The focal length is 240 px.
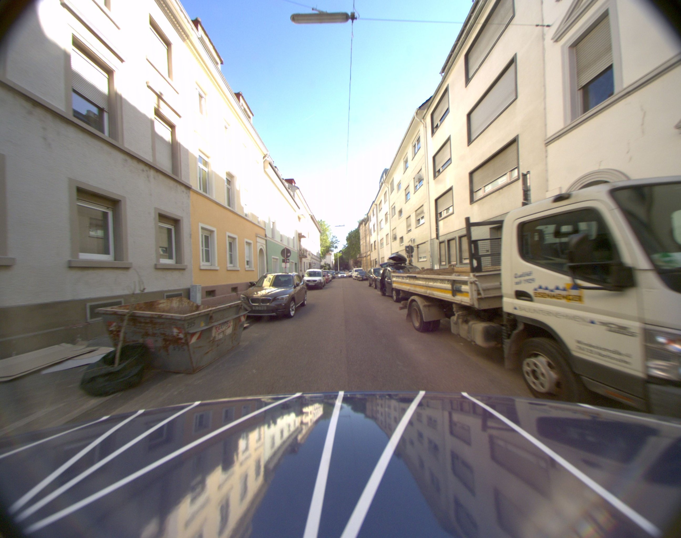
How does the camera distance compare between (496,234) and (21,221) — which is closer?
(496,234)

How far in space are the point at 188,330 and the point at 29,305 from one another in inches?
144

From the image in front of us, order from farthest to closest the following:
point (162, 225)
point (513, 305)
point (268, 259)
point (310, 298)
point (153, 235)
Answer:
point (268, 259) > point (310, 298) > point (162, 225) > point (153, 235) > point (513, 305)

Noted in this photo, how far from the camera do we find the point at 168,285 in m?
7.99

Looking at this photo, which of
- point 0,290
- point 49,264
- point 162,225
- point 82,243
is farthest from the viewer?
point 162,225

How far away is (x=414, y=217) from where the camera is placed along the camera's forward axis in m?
19.8

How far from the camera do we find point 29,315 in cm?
441

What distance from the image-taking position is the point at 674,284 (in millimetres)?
1563

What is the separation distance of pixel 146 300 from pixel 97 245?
1855mm

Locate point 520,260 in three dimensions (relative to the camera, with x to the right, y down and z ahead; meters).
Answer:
(1.96, -0.13, 2.63)

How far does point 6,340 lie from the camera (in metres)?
4.09

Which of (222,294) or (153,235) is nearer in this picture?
(153,235)

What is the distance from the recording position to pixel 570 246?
2.31 meters

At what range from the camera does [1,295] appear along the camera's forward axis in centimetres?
409

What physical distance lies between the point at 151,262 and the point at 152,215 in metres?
1.45

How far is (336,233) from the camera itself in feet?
255

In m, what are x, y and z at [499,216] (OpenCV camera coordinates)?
(6.07, -2.13, 9.22)

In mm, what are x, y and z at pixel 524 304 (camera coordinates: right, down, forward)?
(1973, 356, 2588)

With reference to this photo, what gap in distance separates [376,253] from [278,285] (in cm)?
3194

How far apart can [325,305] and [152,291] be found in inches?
262

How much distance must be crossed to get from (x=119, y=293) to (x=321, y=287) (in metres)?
14.9

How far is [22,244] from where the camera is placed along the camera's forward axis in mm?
4371
